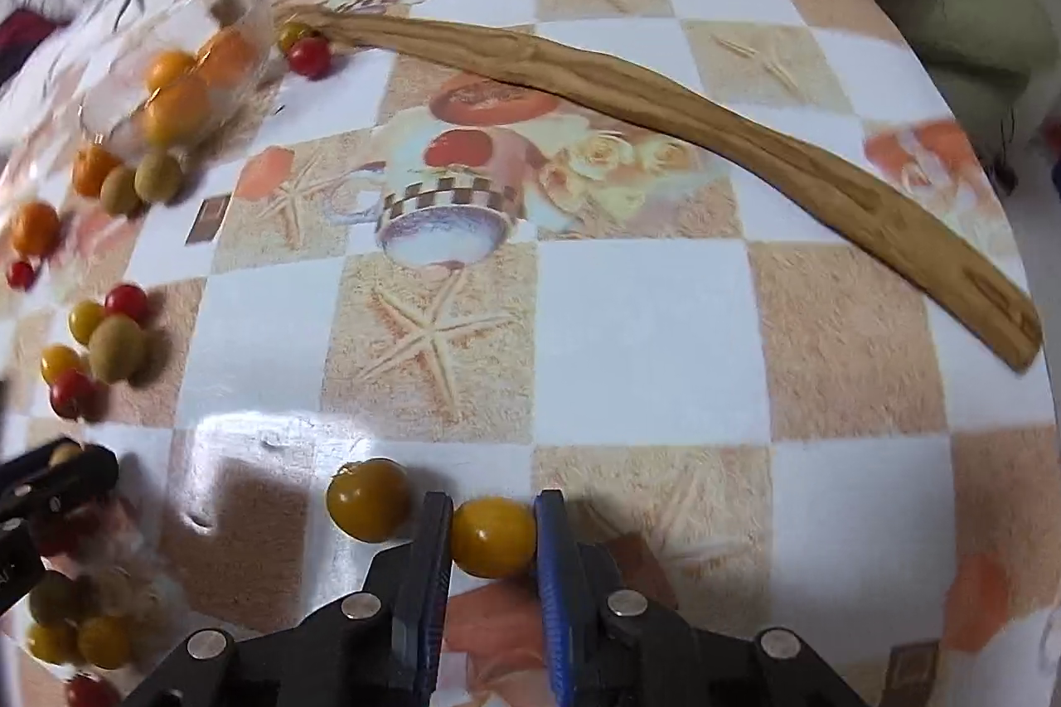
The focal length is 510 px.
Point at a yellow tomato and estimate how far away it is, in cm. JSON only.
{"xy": [491, 530], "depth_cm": 10.7}
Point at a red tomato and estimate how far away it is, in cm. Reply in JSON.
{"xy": [127, 298], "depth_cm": 17.3}
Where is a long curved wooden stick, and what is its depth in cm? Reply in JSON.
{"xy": [822, 182], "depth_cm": 13.1}
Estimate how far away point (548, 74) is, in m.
0.167
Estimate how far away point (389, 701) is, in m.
0.062
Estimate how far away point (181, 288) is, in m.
0.185
